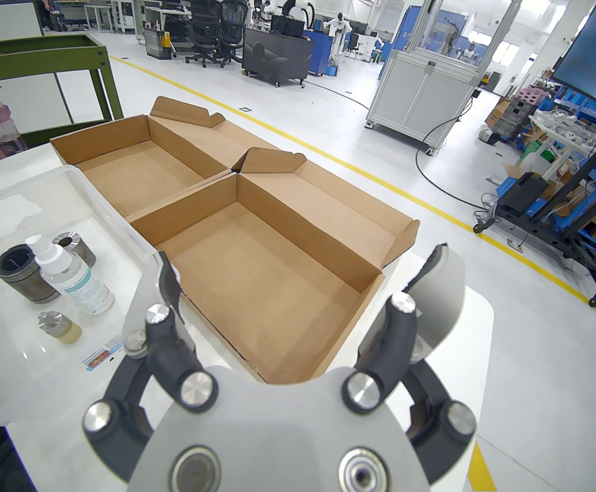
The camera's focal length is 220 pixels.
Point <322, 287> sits 0.38 m from the camera.
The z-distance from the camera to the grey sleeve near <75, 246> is 0.30 m.
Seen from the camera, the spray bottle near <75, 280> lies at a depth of 0.24 m.
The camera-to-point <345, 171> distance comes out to 1.92 m.
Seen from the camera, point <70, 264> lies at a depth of 0.23 m.
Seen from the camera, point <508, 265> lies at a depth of 1.47 m.
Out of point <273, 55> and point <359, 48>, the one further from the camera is point <359, 48>.
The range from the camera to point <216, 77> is 3.11 m.
